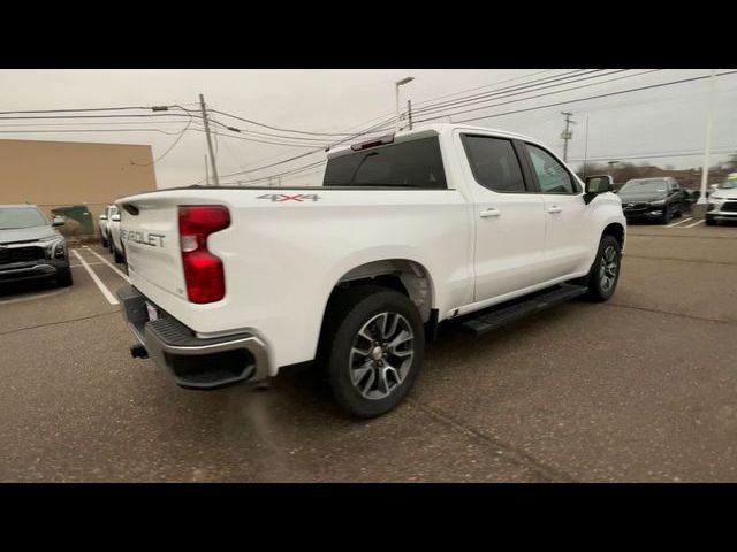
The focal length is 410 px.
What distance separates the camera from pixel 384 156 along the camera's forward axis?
11.9ft

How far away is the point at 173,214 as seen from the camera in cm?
206

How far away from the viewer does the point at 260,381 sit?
2230 millimetres

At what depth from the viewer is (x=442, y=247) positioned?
2.90m

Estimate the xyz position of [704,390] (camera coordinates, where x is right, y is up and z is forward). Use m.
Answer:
(2.34, -0.80, 2.89)

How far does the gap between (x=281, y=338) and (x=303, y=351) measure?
16 centimetres

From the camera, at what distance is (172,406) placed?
2.94 m

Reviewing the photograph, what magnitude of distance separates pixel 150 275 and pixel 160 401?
1.04 m

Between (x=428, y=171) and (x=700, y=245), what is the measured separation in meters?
9.73

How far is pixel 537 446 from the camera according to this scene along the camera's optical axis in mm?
2322

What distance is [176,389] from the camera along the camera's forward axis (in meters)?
3.20

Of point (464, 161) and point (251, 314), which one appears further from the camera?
point (464, 161)

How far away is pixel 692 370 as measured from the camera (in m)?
3.19

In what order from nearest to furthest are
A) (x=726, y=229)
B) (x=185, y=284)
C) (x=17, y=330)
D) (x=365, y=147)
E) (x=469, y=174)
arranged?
(x=185, y=284) → (x=469, y=174) → (x=365, y=147) → (x=17, y=330) → (x=726, y=229)

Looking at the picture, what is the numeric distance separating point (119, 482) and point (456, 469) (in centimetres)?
177

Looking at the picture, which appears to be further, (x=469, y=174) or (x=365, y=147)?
(x=365, y=147)

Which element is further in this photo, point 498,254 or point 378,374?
point 498,254

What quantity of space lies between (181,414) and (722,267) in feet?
28.1

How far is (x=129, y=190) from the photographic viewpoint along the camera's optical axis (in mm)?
32844

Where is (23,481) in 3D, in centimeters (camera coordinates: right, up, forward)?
(-183, -109, 220)

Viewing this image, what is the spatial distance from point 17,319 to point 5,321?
0.13m

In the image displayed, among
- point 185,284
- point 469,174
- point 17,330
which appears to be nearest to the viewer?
point 185,284

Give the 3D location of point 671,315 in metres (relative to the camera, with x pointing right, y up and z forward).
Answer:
(3.34, -0.44, 4.55)
